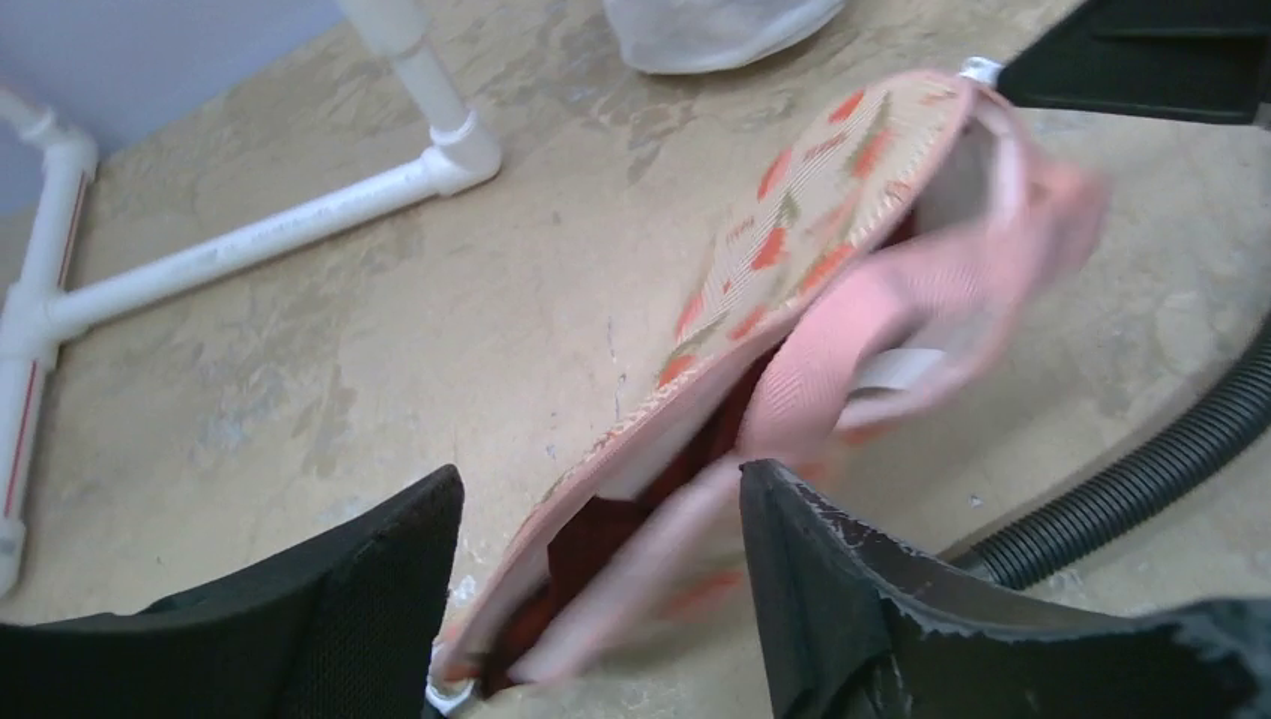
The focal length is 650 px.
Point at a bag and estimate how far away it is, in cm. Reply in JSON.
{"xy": [681, 36], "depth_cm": 38.1}
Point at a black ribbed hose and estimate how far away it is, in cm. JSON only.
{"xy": [1162, 471], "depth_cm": 26.0}
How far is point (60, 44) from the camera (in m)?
0.52
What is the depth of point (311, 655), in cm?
8.1
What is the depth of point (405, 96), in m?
0.51
